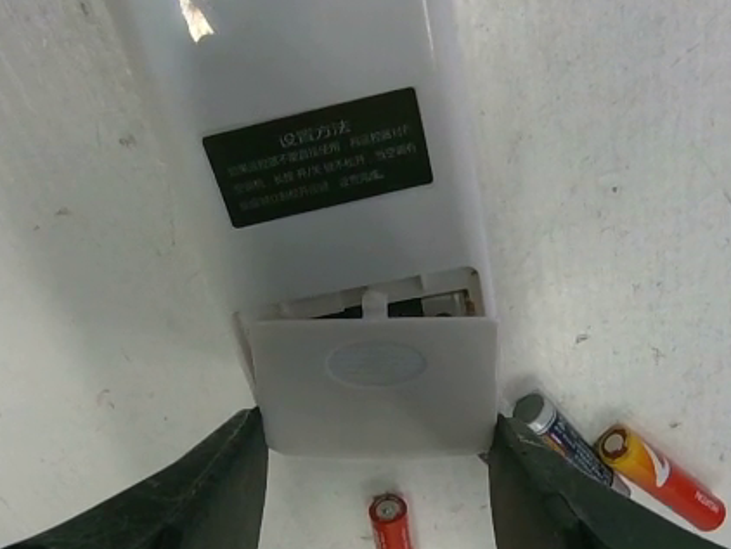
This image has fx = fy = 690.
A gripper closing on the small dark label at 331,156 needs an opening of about 16 mm.
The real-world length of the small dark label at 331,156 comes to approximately 36 mm.
